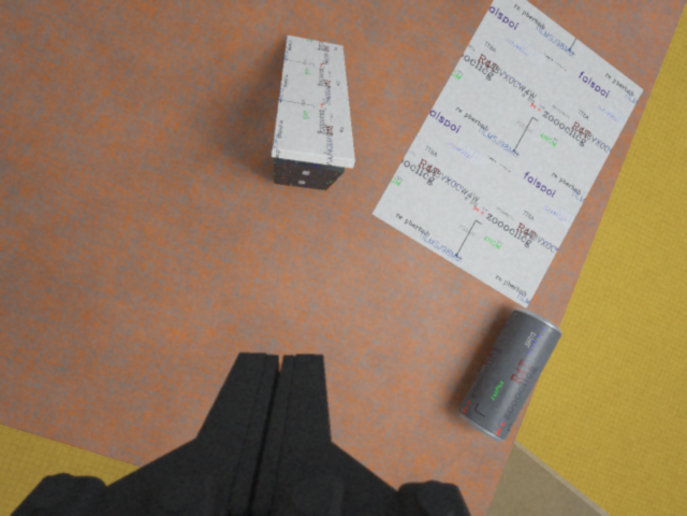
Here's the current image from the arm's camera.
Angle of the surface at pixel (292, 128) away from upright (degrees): 46
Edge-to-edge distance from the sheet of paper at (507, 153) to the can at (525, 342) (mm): 8
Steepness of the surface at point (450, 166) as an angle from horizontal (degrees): 0
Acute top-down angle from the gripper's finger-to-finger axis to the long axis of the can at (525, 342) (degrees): 61
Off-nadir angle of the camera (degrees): 10
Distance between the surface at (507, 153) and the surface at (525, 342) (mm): 208
